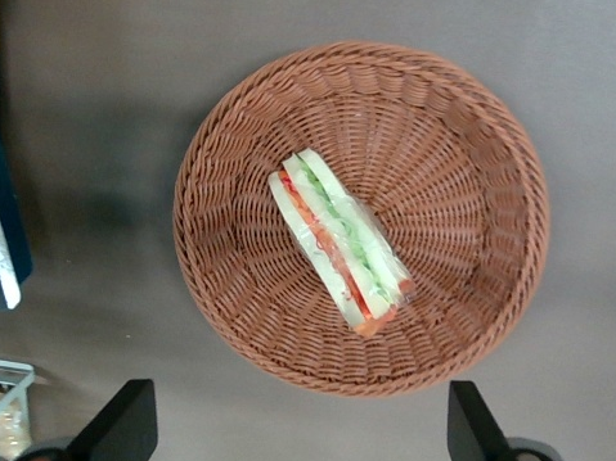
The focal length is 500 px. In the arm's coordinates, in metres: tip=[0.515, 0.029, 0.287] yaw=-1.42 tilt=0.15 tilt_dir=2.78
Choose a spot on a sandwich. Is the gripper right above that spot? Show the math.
Sandwich: at (341, 240)
Going straight down, the gripper lands at: (345, 215)
Gap right in the image ≈ -0.002 m
Gap up in the image ≈ -0.014 m
Image right, in the arm's axes = (cos(yaw), sin(yaw)) = (cos(-1.42), sin(-1.42)) = (0.150, -0.989)
Image up, in the arm's axes = (-sin(yaw), cos(yaw)) = (0.989, 0.150)
Move = gap right × image right + gap up × image up = -0.002 × (0.150, -0.989) + (-0.014) × (0.989, 0.150) = (-0.014, 0.000) m
Target = tip + move = (0.515, 0.029) + (-0.014, 0.000) = (0.501, 0.029) m
Distance to move = √((-0.014)² + 0.000²) = 0.014 m
Lined up (within 0.02 m)? 0.014 < 0.02, so yes
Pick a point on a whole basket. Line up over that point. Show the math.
Whole basket: at (493, 184)
Going straight down, the gripper lands at: (345, 215)
Gap right in the image ≈ 0.116 m
Gap up in the image ≈ 0.013 m
Image right, in the arm's axes = (cos(yaw), sin(yaw)) = (cos(-1.42), sin(-1.42)) = (0.150, -0.989)
Image up, in the arm's axes = (-sin(yaw), cos(yaw)) = (0.989, 0.150)
Move = gap right × image right + gap up × image up = 0.116 × (0.150, -0.989) + 0.013 × (0.989, 0.150) = (0.030, -0.113) m
Target = tip + move = (0.515, 0.029) + (0.030, -0.113) = (0.545, -0.084) m
Distance to move = √(0.030² + (-0.113)²) = 0.117 m
Lined up to begin with (within 0.02 m)? 0.117 ≥ 0.02, so no
